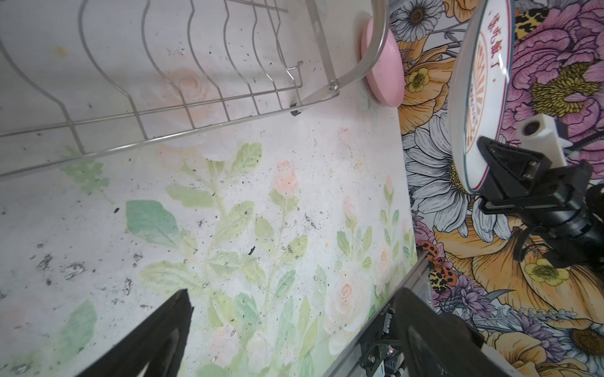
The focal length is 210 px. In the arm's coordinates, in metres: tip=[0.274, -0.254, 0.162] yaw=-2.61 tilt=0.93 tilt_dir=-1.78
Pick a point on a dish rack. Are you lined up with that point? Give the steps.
Dish rack: at (86, 105)
Where the gripper would land if lowered straight down: (187, 259)
Offset right in the picture ≈ -0.082 m
Offset up in the picture ≈ 0.117 m
Picture right, in the arm's axes = (cos(yaw), sin(yaw)) = (cos(-2.61), sin(-2.61)) = (-0.862, -0.507)
Picture up, in the arm's axes = (-sin(yaw), cos(yaw)) = (0.507, -0.862)
Move = offset right · picture right + offset up · picture up = -0.082 · (-0.862, -0.507) + 0.117 · (0.507, -0.862) = (0.130, -0.059) m
Target = tip + move = (0.274, -0.254) + (0.130, -0.059) = (0.404, -0.313) m
Length of the move = √(0.130² + (-0.059)²) = 0.143 m
Lined up (within 0.02 m)? 0.143 ≥ 0.02, so no
